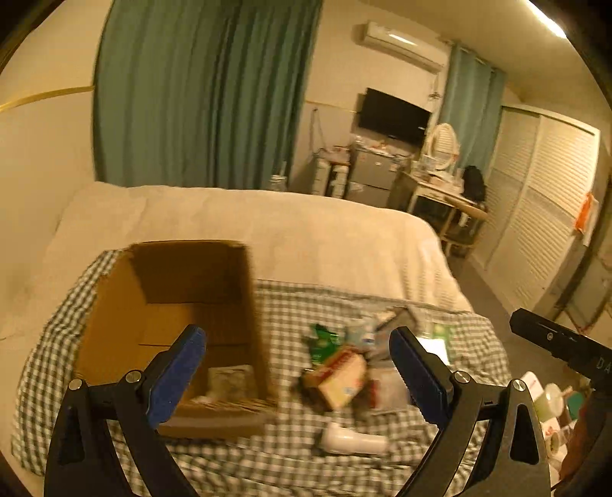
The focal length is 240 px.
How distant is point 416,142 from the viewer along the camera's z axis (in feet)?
6.316

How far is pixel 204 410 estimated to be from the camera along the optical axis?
16.5 centimetres

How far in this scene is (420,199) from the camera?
1929mm

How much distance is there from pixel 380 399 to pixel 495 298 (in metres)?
2.364

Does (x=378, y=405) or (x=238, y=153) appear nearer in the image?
(x=378, y=405)

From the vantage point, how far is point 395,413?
12.01 inches

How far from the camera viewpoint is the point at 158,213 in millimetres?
569

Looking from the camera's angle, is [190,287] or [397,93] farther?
[397,93]

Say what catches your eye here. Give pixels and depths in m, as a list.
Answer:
- white blanket [306,233]: 0.584 m
- flat silver pack [230,380]: 0.313 m
- checked cloth [383,455]: 0.248 m
- brown box [115,317]: 0.265 m

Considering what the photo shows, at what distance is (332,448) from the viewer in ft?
0.794

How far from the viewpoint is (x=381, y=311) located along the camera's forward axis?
484 mm

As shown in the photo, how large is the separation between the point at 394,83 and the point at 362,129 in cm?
61.2

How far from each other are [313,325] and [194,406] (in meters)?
0.274

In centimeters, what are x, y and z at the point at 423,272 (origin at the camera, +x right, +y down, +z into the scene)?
(35.4, 2.9, 59.3)

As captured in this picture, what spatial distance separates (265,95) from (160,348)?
229.4cm

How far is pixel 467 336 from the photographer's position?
442 mm

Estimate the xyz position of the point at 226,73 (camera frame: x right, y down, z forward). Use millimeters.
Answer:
(-674, -1782, 1635)

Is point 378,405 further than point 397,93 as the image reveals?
No
